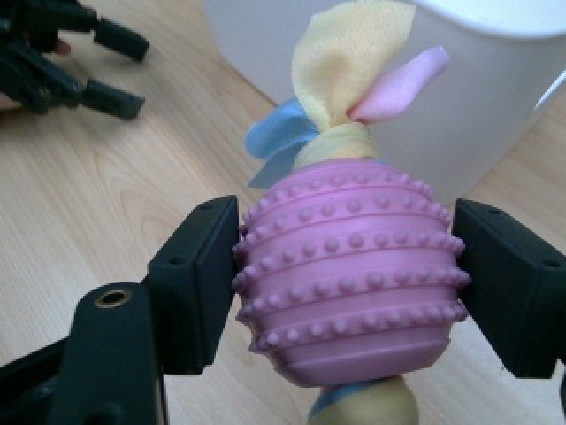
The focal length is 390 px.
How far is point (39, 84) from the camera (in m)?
0.252
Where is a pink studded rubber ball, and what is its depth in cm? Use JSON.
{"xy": [349, 280], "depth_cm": 6.9}
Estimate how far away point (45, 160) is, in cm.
29.4
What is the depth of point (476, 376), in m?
0.215
